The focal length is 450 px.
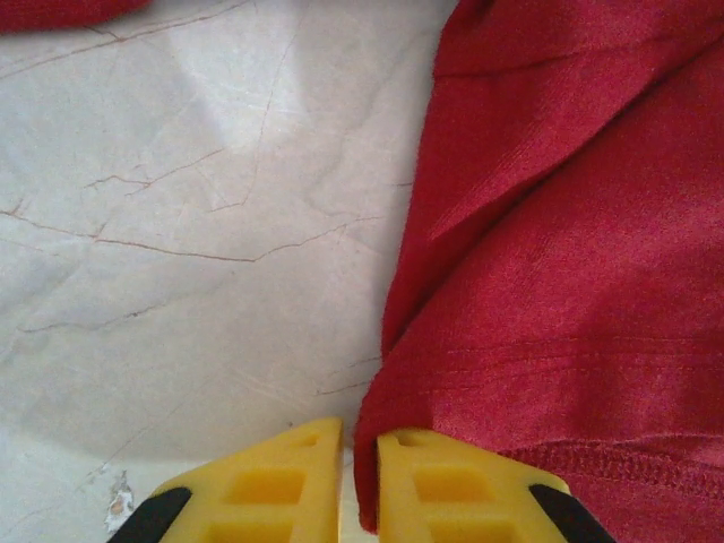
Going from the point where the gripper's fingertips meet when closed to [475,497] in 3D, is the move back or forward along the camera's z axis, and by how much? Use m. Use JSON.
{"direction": "back", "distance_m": 0.023}

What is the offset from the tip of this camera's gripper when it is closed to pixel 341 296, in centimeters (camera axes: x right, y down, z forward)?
(-0.4, -3.0, 0.3)

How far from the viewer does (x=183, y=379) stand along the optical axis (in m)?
0.088

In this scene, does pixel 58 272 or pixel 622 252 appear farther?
pixel 622 252

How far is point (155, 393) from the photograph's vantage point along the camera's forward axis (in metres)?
0.087

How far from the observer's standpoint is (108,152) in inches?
3.37

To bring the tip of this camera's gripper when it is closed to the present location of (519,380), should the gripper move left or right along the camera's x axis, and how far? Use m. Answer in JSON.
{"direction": "right", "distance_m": 0.036}

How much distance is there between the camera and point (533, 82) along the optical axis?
0.304ft

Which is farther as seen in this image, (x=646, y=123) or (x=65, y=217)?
(x=646, y=123)

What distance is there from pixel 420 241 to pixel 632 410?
0.224 ft

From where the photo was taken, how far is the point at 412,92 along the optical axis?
100 millimetres

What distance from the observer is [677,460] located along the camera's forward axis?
11.2 cm

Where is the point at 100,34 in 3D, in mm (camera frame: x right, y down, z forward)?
(-50, -47, 86)

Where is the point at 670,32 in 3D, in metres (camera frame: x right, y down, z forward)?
(0.070, -0.053, 0.097)

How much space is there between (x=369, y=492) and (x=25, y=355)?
2.77 inches

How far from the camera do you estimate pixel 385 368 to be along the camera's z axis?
0.091 meters

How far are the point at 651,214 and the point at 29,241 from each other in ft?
0.436

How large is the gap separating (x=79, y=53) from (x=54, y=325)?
0.052 m

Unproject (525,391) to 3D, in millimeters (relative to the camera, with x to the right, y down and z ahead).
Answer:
(39, 27, 101)

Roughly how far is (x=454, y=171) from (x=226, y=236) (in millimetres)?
50

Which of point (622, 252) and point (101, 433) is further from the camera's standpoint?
point (622, 252)

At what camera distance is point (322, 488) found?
64mm

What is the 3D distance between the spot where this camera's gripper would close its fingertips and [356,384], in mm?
12

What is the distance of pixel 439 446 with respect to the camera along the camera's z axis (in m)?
0.076

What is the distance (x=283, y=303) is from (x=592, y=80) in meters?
0.081
